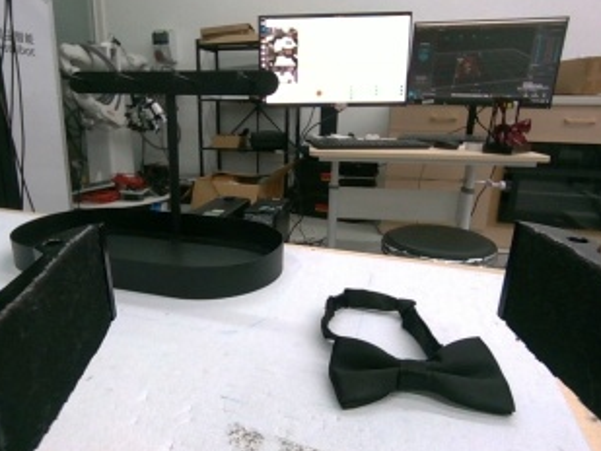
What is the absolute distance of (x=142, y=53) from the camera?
3.413m

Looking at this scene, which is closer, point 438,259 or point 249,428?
point 249,428

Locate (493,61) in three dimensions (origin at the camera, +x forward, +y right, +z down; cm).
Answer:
(171.3, 74.5, -64.1)

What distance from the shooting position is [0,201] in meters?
1.314

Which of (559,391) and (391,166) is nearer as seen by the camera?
(559,391)

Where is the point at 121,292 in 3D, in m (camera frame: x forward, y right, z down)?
(0.359, -0.158, 0.059)

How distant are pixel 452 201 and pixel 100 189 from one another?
221.2cm

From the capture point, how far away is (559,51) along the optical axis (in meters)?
1.637

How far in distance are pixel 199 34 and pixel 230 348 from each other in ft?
11.274

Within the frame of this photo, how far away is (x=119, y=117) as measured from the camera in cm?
276.1

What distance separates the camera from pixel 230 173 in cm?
315.5

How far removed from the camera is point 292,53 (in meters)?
1.732

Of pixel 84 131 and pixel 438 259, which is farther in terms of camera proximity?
pixel 84 131

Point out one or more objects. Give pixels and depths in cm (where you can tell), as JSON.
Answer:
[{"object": "bow tie", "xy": [417, 366]}, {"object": "tray", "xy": [150, 249], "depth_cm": 46.6}]

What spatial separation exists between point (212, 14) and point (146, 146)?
1181 millimetres

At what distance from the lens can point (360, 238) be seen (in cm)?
269.5

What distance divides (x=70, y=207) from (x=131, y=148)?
806mm

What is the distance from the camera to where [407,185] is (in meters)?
2.592
